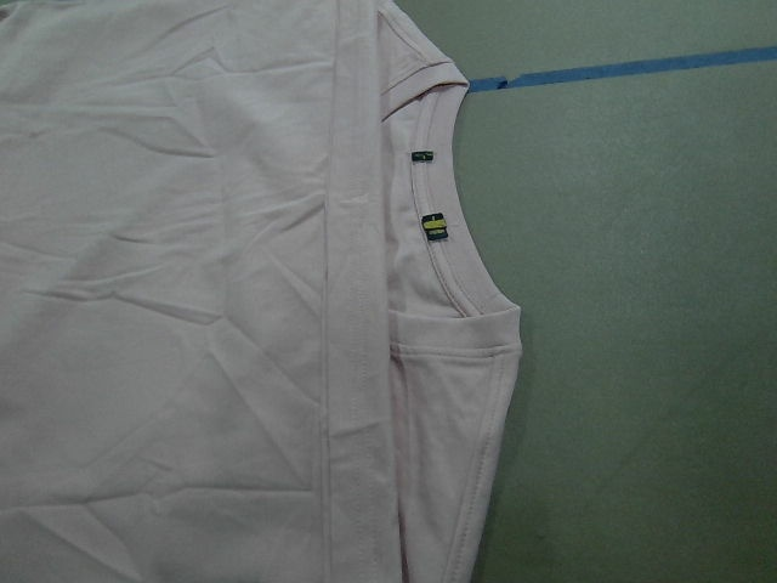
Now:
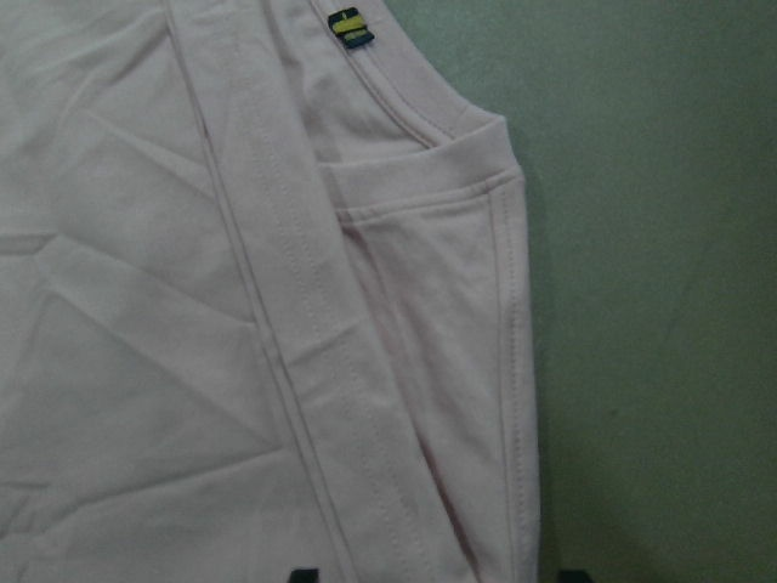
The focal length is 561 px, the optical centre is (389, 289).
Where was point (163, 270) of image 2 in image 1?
[275, 354]
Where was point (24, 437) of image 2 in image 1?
[167, 436]
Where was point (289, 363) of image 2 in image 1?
[331, 436]
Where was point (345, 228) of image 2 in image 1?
[393, 356]
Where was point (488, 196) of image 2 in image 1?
[493, 359]
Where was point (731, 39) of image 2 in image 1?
[708, 287]
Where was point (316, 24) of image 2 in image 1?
[415, 219]
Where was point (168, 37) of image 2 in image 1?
[322, 209]
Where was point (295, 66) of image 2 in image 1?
[395, 243]
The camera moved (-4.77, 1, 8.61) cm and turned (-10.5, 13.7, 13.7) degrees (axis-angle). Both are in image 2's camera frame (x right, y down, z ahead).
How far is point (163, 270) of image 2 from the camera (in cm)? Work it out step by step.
In image 1: (275, 354)
Lens distortion: small
Without the rotation = (275, 354) rotated by (10.5, -13.7, -13.7) degrees = (136, 296)
Disparity in x = 136 - 163 = -27 px
Pixels from centre = 136 - 389 = -253 px
Depth = (focal length * move right - pixels from centre * move ahead) / disparity = (561 * (-4.77) - (-253) * 8.61) / (-27) = (-2675.97 - (-2178.33)) / (-27) = -497.64 / (-27) = 18.4 cm
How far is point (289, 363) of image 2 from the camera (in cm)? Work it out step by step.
In image 1: (331, 436)
Lens distortion: small
Without the rotation = (331, 436) rotated by (10.5, -13.7, -13.7) degrees = (220, 361)
Disparity in x = 220 - 289 = -69 px
Pixels from centre = 220 - 389 = -169 px
Depth = (focal length * move right - pixels from centre * move ahead) / disparity = (561 * (-4.77) - (-169) * 8.61) / (-69) = (-2675.97 - (-1455.09)) / (-69) = -1220.88 / (-69) = 17.7 cm
